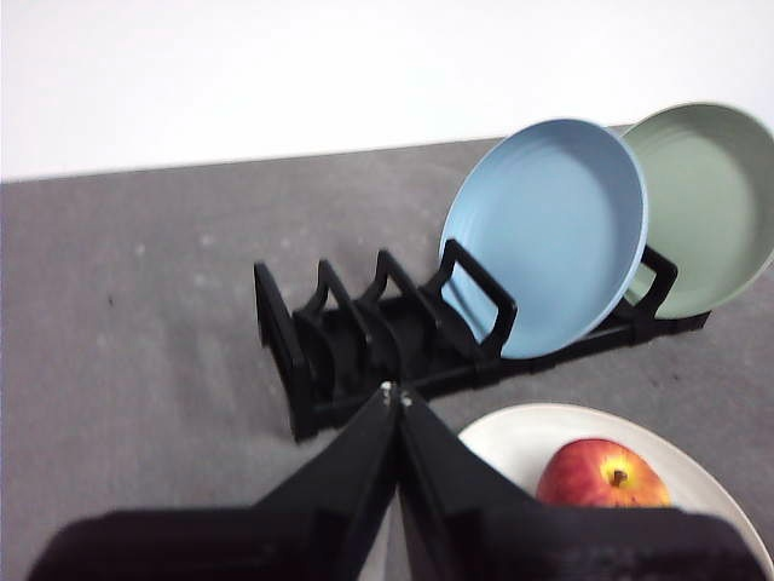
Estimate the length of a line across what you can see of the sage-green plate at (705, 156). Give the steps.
Physical size ≈ 18.1 cm
Edge pixels: (692, 105), (728, 300)
Apparent size = √((728 - 692)² + (300 - 105)²) = 198 px
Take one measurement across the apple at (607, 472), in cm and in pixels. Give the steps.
Physical size ≈ 6.1 cm
Edge pixels: (543, 472), (654, 472)
Apparent size = 654 - 543 = 111 px
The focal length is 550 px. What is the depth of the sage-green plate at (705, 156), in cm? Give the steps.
Depth = focal length · physical size / apparent size = 550 · 18.1 / 198 = 50.3 cm
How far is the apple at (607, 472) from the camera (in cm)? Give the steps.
Depth = focal length · physical size / apparent size = 550 · 6.1 / 111 = 30.2 cm
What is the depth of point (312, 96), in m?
0.741
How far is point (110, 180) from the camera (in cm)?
67.4
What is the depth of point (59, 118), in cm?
63.9
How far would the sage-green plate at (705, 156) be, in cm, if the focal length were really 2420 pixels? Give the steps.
Depth = focal length · physical size / apparent size = 2420 · 18.1 / 198 = 221.2 cm
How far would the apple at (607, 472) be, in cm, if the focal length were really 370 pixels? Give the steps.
Depth = focal length · physical size / apparent size = 370 · 6.1 / 111 = 20.3 cm
